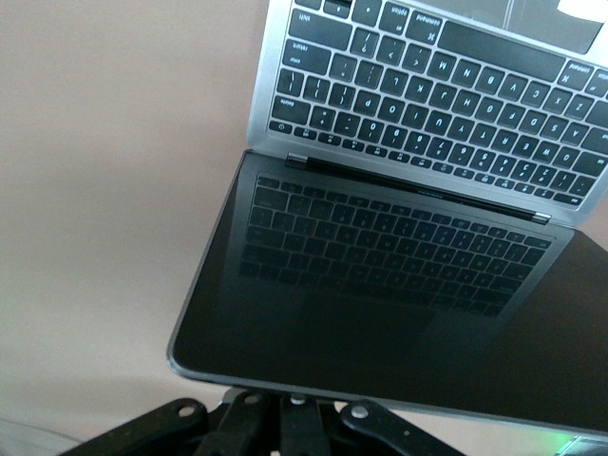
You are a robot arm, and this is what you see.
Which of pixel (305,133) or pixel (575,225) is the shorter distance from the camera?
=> pixel (305,133)
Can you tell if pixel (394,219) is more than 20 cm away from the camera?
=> yes
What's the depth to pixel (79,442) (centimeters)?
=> about 45.5 cm
